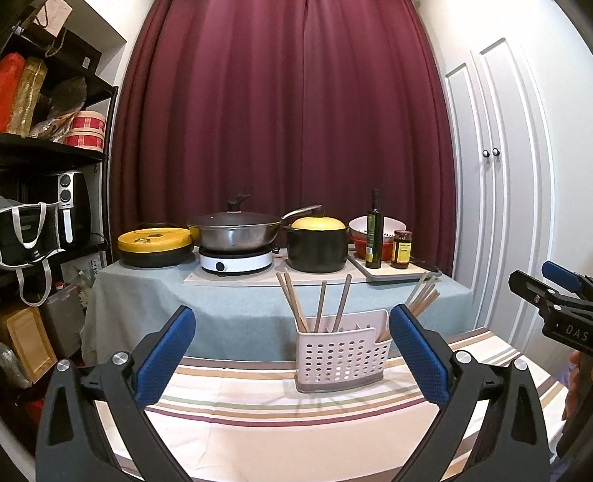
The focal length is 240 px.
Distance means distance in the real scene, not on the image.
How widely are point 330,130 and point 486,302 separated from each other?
1121mm

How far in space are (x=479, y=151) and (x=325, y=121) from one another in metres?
0.792

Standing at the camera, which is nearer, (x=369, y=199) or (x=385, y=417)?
(x=385, y=417)

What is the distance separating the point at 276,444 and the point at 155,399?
331 mm

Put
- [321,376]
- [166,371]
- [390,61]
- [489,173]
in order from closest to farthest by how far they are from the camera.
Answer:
[166,371], [321,376], [489,173], [390,61]

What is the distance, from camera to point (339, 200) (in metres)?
1.111

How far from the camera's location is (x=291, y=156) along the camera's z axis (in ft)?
3.571

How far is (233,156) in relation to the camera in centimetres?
105.3

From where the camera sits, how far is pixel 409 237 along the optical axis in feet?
2.464

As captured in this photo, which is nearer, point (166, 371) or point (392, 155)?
point (166, 371)

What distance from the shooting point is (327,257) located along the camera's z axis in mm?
768

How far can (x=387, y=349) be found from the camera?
0.409m

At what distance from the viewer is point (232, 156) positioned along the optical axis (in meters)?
1.053

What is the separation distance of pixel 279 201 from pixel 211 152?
41.9 centimetres

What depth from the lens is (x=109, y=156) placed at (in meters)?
0.852

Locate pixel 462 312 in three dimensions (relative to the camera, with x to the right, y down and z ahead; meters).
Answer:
(0.571, 0.245, 0.637)

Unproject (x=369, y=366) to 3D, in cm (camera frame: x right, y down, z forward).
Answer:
(14.6, 24.8, 40.5)

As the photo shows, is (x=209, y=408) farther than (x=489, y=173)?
No

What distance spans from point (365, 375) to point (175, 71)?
150.9 cm

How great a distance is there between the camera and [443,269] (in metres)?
1.021

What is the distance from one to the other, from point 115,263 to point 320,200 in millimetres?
913

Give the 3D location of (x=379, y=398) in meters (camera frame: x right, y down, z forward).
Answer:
(0.161, 0.305, 0.364)

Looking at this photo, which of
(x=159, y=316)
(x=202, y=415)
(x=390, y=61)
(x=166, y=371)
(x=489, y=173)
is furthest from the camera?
(x=390, y=61)
